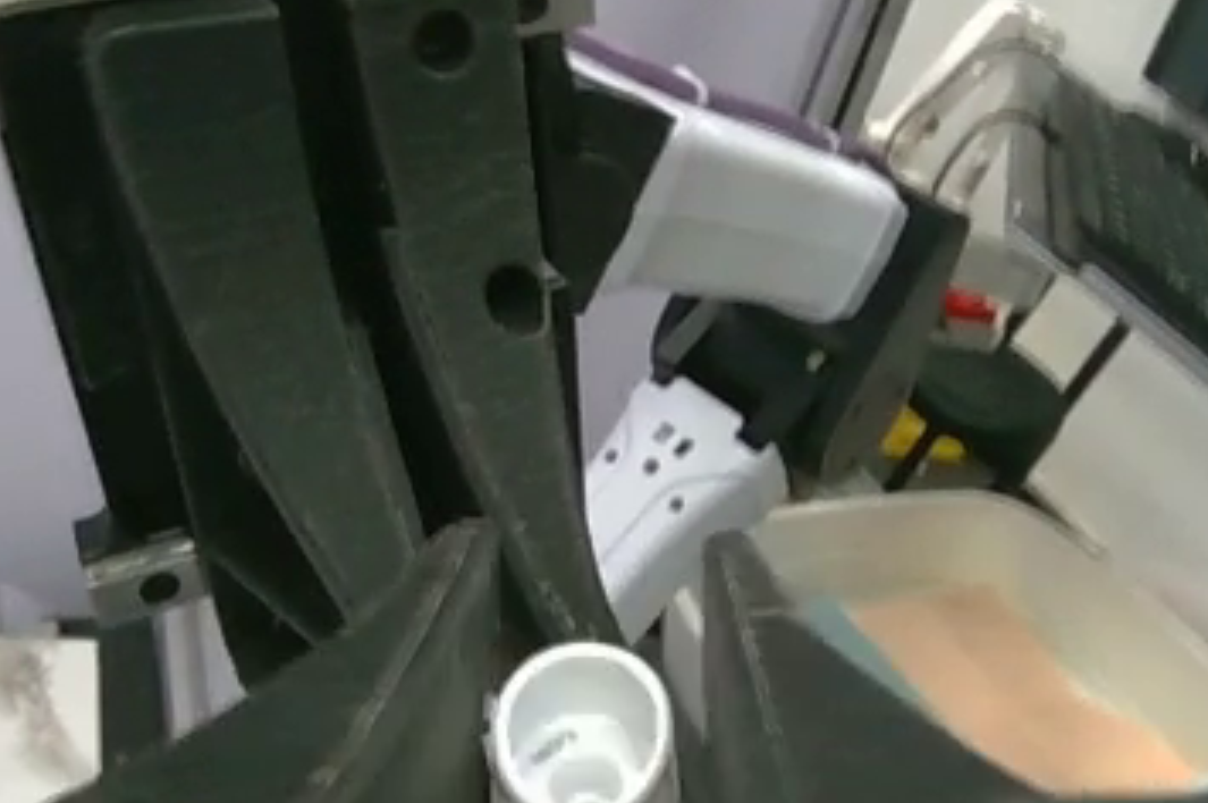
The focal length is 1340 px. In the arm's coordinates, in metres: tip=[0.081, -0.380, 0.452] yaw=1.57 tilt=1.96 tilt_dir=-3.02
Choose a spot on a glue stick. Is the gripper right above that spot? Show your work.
Glue stick: at (583, 753)
Spot straight below the gripper: (563, 659)
Gap right in the image: about 0.001 m
Gap up in the image: about -0.025 m
Image right, in the arm's axes = (cos(yaw), sin(yaw)) = (cos(1.57), sin(1.57)) = (0.001, 1.000)
Image up, in the arm's axes = (-sin(yaw), cos(yaw)) = (-1.000, 0.001)
Move = gap right * image right + gap up * image up = 0.001 * (0.001, 1.000) + (-0.025) * (-1.000, 0.001) = (0.025, 0.001) m
New position = tip + move = (0.081, -0.380) + (0.025, 0.001) = (0.106, -0.379) m
Length of the move = sqrt(0.025^2 + 0.001^2) = 0.025 m
Lined up (within 0.02 m)? 0.025 >= 0.02, so no
